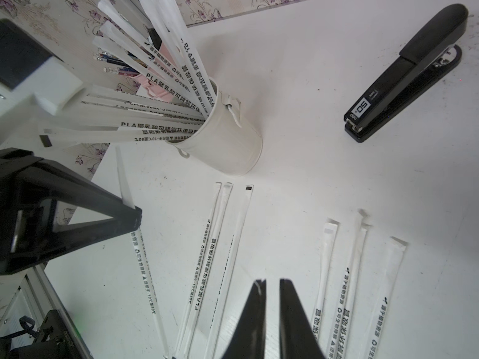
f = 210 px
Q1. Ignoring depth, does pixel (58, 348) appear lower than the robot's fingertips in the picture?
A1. yes

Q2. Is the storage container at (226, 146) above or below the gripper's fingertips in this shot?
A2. above

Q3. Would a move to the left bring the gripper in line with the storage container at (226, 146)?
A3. yes

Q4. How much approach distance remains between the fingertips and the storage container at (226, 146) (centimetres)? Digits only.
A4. 19.7

